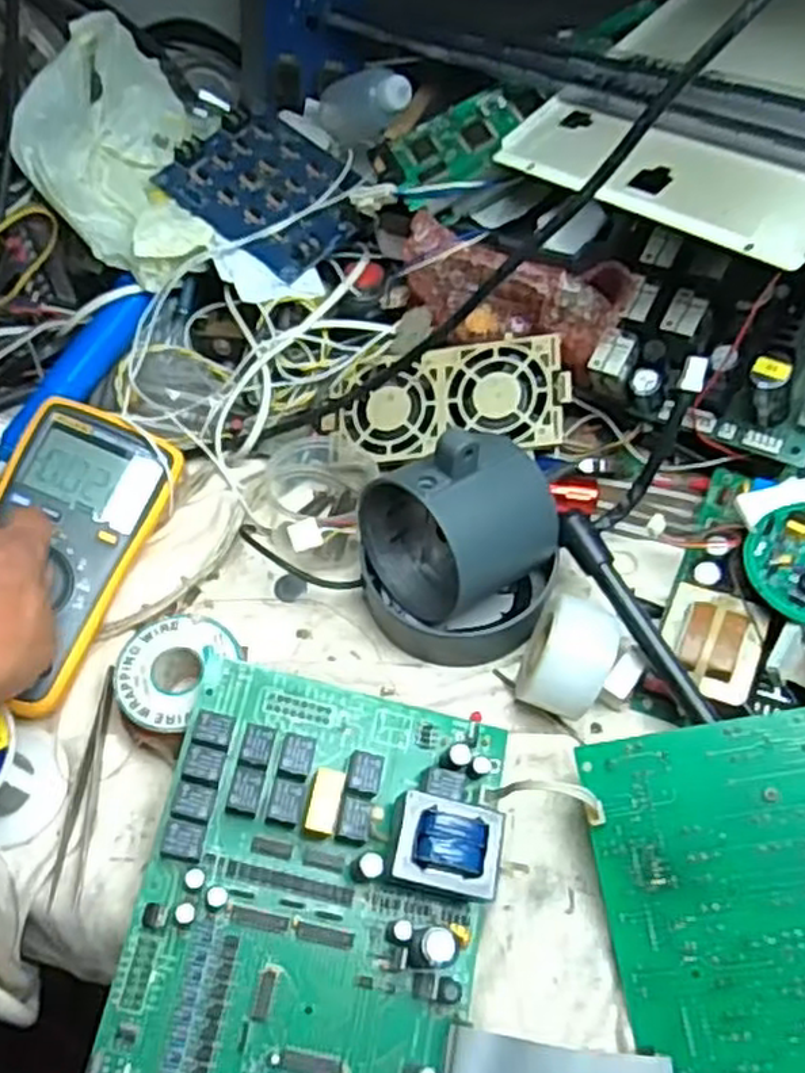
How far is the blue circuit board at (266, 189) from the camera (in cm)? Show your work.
Endpoints: (187, 143), (335, 250)
Real span ≈ 12.3 cm
Span in the image = √((335 - 187)² + (250 - 143)²) = 183 px
Focal length ≈ 890 px
Depth = focal length × real span / span in the image = 890 × 12.3 / 183 = 59.8 cm
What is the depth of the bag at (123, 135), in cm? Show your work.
Endpoints: (38, 71), (206, 262)
Real span ≈ 17.5 cm
Span in the image = √((206 - 38)² + (262 - 71)²) = 254 px
Depth = focal length × real span / span in the image = 890 × 17.5 / 254 = 61.3 cm
